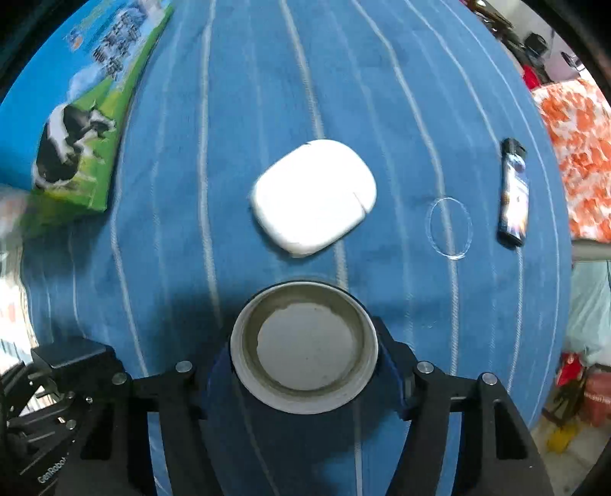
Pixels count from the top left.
sensor-to-surface at (395,102) distance: 11.8 centimetres
the surface at (434,377) depth from viewpoint: 6.6 centimetres
the surface at (337,148) camera range: 10.3 centimetres
the surface at (231,351) depth: 9.1 centimetres
distance between the surface at (434,377) and the surface at (365,117): 13.7 centimetres
